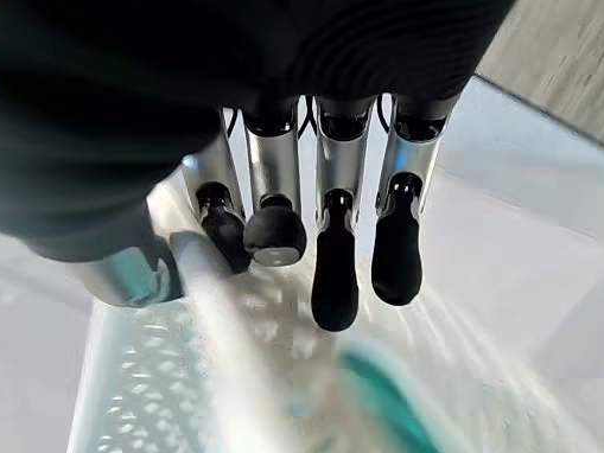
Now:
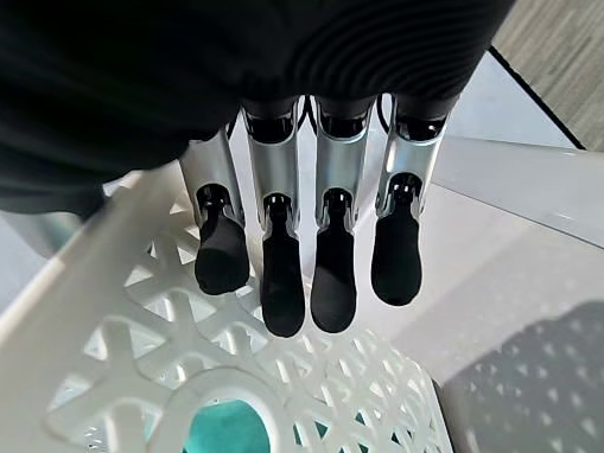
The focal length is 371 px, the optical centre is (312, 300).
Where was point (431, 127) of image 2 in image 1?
on the gripper
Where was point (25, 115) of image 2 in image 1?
on the gripper
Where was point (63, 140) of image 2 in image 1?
on the gripper
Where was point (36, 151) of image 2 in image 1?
on the gripper
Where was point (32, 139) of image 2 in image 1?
on the gripper
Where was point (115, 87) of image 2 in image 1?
on the gripper
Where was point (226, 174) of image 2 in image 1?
on the gripper
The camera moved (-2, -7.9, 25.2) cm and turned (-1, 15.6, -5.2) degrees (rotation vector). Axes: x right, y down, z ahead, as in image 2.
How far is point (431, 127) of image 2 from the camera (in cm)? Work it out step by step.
In image 1: it moves with the camera, so can't triangulate
Depth ≈ 11.0 cm
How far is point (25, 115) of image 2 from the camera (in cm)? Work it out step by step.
In image 1: it moves with the camera, so can't triangulate
Depth ≈ 5.0 cm
